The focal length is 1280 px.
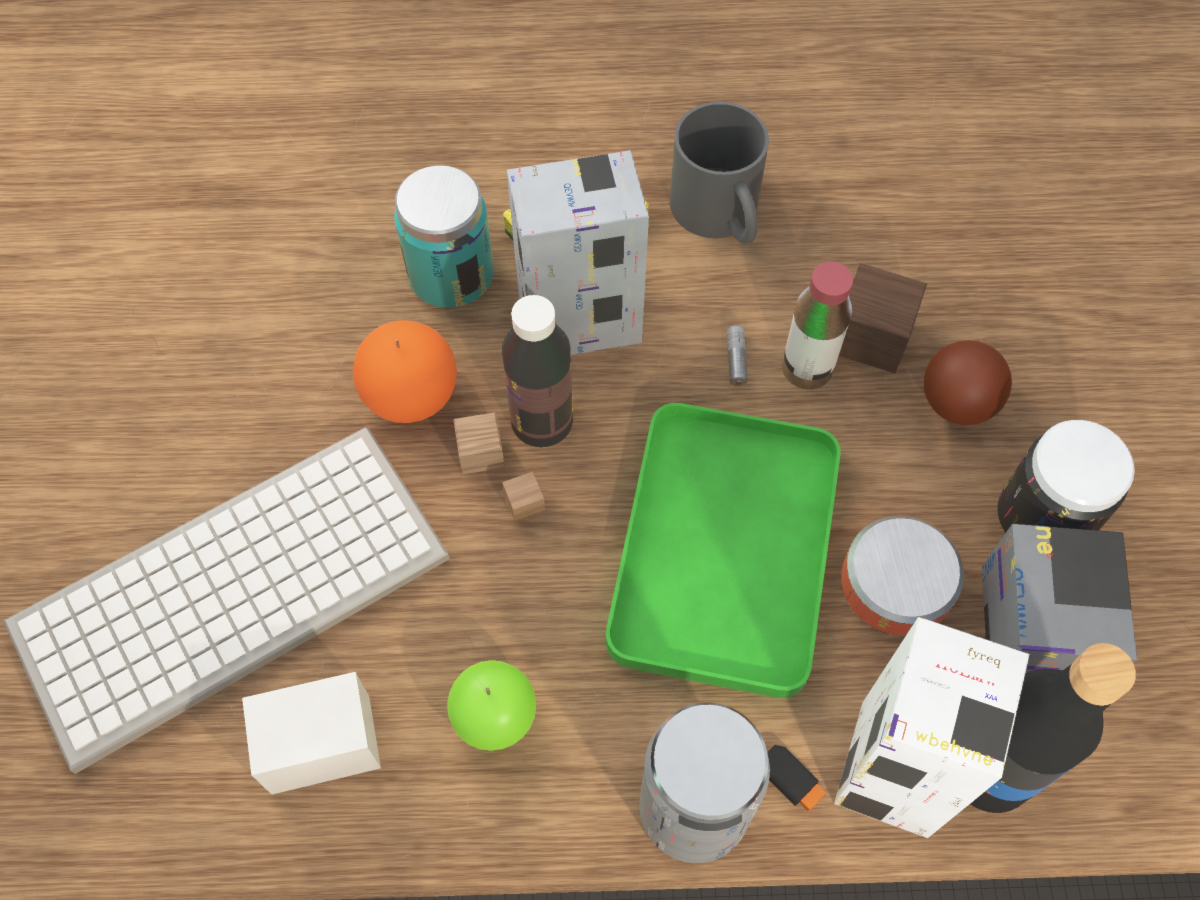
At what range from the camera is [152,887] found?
861 mm

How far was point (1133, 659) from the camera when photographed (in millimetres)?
851

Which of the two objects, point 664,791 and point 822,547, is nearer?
point 664,791

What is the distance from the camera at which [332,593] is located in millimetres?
940

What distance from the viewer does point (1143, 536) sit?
0.980 metres

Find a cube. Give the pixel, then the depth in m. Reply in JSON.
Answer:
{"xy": [881, 317], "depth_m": 1.005}

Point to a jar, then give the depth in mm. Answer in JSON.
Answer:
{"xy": [1069, 479], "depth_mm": 893}

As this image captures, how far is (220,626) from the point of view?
0.928 metres

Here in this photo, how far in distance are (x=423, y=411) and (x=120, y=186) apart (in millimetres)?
384

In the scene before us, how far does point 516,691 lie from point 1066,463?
0.417 m

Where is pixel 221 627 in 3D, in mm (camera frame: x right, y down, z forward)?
(-275, 129, 927)

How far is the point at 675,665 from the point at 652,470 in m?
0.165

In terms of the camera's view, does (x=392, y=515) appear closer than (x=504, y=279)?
Yes

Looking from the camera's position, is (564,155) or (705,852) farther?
(564,155)

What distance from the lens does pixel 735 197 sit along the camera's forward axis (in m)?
1.062

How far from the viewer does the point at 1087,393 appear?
3.404 ft

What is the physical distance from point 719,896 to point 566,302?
891 mm

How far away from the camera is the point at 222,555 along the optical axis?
0.953 m

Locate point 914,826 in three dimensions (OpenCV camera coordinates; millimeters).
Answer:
(213, 255, 862)
